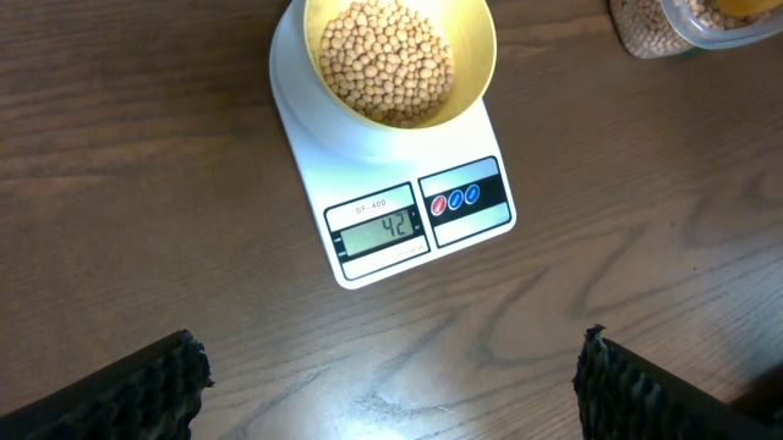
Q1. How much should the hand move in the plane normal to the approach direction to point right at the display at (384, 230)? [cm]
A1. Left 0.7cm / down 6.2cm

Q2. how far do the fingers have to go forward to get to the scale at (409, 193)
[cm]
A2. 20.2cm

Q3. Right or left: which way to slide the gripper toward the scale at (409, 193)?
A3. Right

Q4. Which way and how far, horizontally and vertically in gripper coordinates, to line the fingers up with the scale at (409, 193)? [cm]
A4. Right 1.1cm / down 4.0cm

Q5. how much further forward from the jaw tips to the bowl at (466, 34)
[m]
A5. 0.226m

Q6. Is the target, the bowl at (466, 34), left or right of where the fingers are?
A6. Right

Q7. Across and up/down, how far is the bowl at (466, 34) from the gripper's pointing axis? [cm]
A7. Right 4.9cm / up 6.7cm

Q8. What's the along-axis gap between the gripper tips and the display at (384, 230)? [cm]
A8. 18.7cm

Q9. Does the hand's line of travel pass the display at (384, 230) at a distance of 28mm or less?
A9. No

